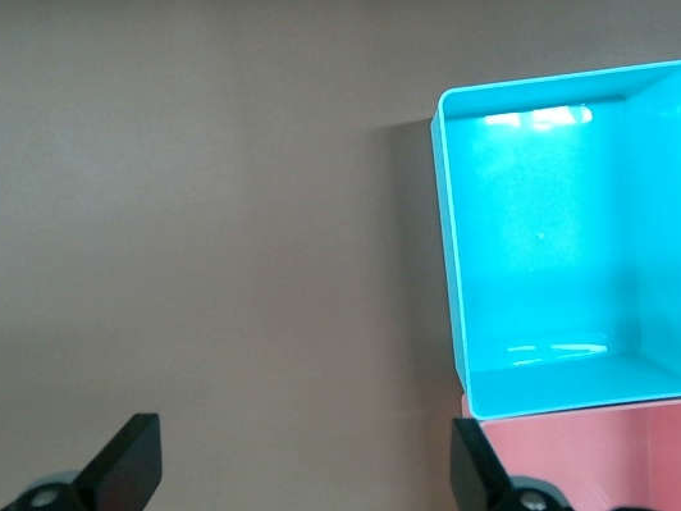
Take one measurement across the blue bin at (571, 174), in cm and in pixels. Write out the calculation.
Real span: about 32.3 cm
Edge pixels: (562, 76), (596, 405)
Span in pixels = sqrt((596 - 562)^2 + (405 - 76)^2) = 331 px
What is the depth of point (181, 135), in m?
0.557
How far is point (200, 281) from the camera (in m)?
0.572
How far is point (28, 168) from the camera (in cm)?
56.0
